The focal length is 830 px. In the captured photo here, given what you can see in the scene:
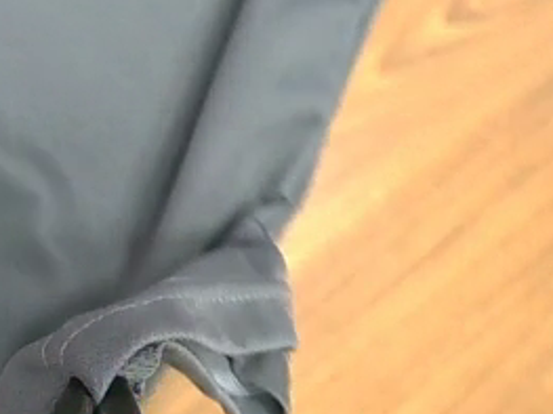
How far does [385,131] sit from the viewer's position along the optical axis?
0.317 meters

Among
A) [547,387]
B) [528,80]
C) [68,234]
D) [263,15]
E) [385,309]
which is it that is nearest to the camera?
[68,234]

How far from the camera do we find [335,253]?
1.016 ft

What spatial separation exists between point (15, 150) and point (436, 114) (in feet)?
0.540

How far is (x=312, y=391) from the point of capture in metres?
0.309

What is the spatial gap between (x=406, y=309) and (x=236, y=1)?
13.6 cm

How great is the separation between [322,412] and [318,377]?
1.5 centimetres

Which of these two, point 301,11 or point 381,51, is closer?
point 301,11

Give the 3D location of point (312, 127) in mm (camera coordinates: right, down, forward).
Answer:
(11, -26, 289)

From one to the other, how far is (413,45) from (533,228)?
0.098 meters

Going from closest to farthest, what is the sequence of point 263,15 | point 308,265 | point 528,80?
point 263,15 < point 308,265 < point 528,80

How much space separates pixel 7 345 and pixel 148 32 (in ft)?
0.349

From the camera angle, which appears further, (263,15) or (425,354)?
(425,354)

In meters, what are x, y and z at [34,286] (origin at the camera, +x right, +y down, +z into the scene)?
(-0.075, 0.024, 0.247)

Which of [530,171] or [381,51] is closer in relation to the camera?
[381,51]

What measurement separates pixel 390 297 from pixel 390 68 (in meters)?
0.085

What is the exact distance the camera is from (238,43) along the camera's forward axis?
0.891 feet

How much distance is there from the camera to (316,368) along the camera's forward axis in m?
0.310

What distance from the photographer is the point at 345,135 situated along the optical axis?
0.307m

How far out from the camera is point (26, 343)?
247mm

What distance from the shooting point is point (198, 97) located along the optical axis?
0.890ft

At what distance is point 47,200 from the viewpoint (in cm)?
24.5

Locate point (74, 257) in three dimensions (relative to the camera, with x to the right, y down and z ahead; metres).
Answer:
(-0.063, 0.016, 0.253)
